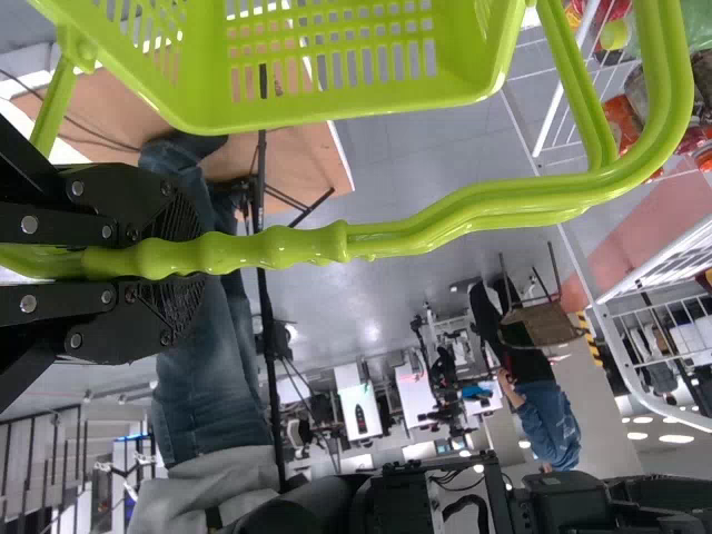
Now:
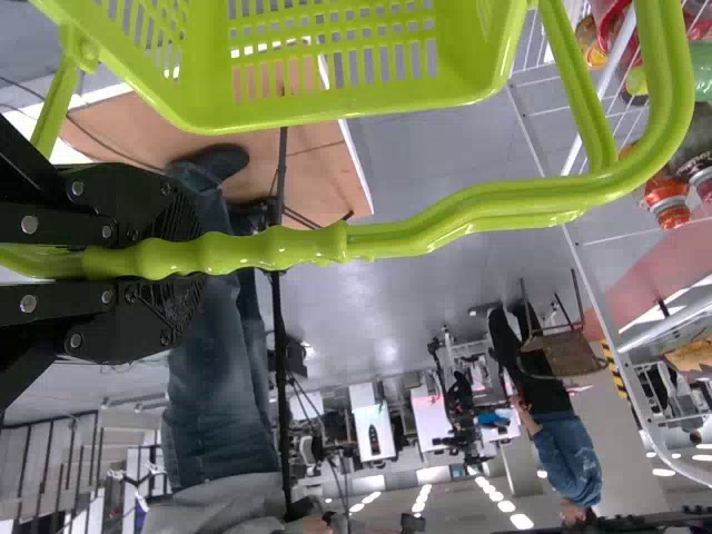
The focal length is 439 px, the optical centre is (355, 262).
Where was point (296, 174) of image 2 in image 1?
[276, 151]
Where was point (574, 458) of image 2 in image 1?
[555, 427]
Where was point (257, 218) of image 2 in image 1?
[238, 197]
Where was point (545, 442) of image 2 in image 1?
[529, 413]
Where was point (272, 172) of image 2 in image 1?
[251, 150]
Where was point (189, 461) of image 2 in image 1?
[182, 436]
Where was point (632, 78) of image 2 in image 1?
[606, 32]
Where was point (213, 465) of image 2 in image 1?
[206, 439]
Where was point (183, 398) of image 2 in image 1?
[173, 376]
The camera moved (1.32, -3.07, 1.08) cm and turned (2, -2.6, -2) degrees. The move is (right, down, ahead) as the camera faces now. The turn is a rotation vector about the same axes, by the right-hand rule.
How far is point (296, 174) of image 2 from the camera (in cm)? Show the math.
Match in image 1: (276, 151)
Lens distortion: small
Corrected for the turn = (276, 151) rotated by (-2, 2.6, 2) degrees = (301, 166)
Disparity in y = 166 − 174 = -8 px, too small to triangulate
Depth by eye ≈ 150.6 cm
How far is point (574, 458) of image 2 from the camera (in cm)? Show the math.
Match in image 1: (555, 427)
Lens distortion: small
Corrected for the turn = (555, 427) rotated by (-2, 2.6, 2) degrees = (576, 456)
Disparity in x = 576 − 574 = 2 px, too small to triangulate
Depth by eye ≈ 289.5 cm
